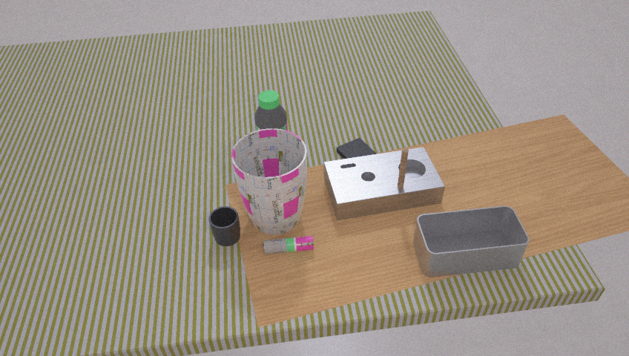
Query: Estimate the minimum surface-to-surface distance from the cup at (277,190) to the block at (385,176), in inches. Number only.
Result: 1.6
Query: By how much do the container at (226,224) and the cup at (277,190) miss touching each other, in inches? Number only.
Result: 0.5
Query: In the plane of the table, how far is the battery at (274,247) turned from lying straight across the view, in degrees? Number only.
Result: 6
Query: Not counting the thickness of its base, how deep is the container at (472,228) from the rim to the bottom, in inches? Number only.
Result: 1.8
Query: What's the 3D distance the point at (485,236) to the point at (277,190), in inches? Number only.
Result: 11.5
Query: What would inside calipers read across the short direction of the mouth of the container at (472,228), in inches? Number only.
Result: 2.4
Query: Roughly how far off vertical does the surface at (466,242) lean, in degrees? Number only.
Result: 90
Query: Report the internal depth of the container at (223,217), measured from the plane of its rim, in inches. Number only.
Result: 1.4
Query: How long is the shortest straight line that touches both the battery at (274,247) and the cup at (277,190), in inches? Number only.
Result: 0.6
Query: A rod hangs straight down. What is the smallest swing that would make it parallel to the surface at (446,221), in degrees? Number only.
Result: 0
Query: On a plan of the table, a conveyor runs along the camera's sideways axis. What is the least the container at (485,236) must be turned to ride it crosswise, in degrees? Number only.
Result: 84
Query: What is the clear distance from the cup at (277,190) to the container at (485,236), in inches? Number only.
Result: 5.9
